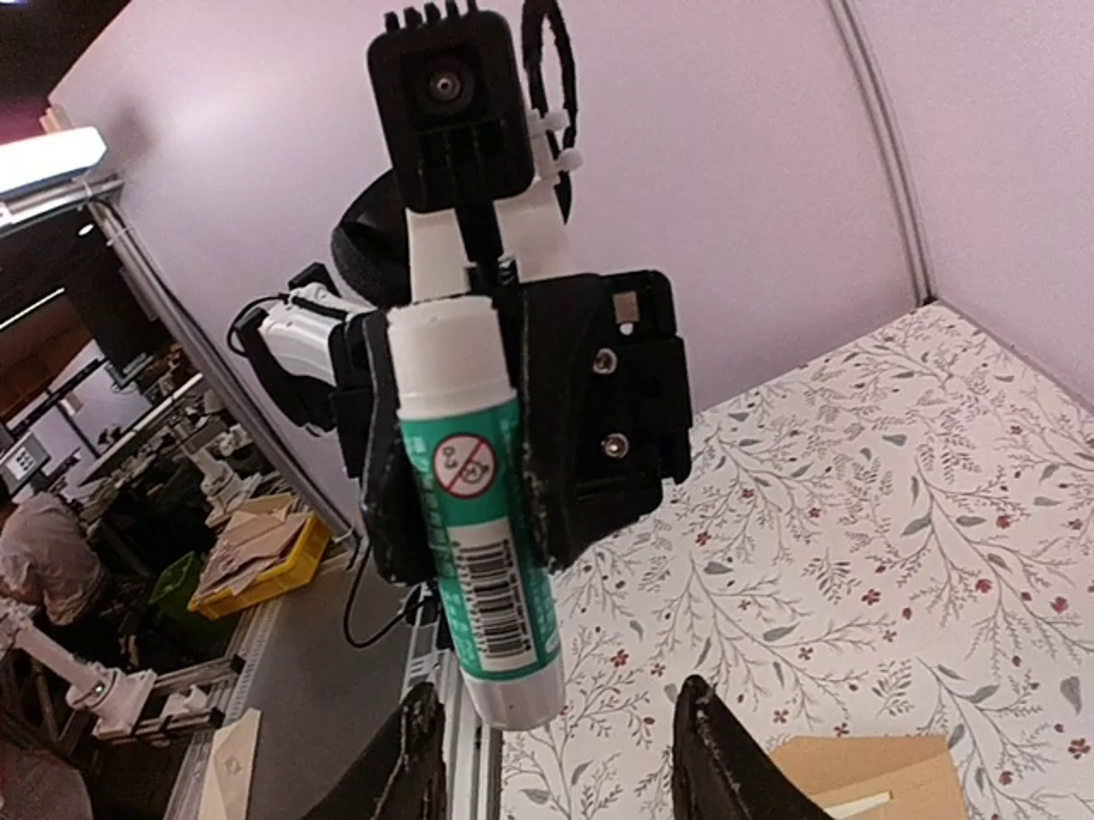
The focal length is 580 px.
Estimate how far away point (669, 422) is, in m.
0.163
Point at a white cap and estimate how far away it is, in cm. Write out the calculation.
Location: (447, 340)
Endpoints: (439, 299), (458, 414)
Apparent size = √((458 − 439)² + (414 − 299)²) = 117 px
Real size ≈ 1.8 cm
Distance = focal length × real size ÷ apparent size = 580 × 1.8 ÷ 117 = 8.9 cm
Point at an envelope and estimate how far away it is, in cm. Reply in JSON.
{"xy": [226, 790], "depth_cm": 58.0}
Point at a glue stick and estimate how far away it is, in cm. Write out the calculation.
Location: (457, 397)
Endpoints: (427, 524), (523, 507)
Apparent size = √((523 − 427)² + (524 − 507)²) = 97 px
Real size ≈ 1.5 cm
Distance = focal length × real size ÷ apparent size = 580 × 1.5 ÷ 97 = 9.0 cm
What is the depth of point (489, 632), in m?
0.091
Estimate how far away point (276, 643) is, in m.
0.836
